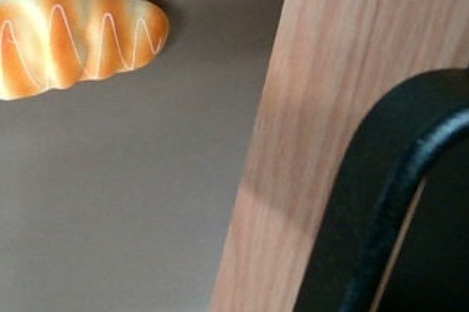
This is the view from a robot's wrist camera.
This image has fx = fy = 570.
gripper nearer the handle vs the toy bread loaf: the handle
